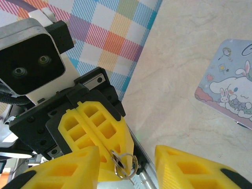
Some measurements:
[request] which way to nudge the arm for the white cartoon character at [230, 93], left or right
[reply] right
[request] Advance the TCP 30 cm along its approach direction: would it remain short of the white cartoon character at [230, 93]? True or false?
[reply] false
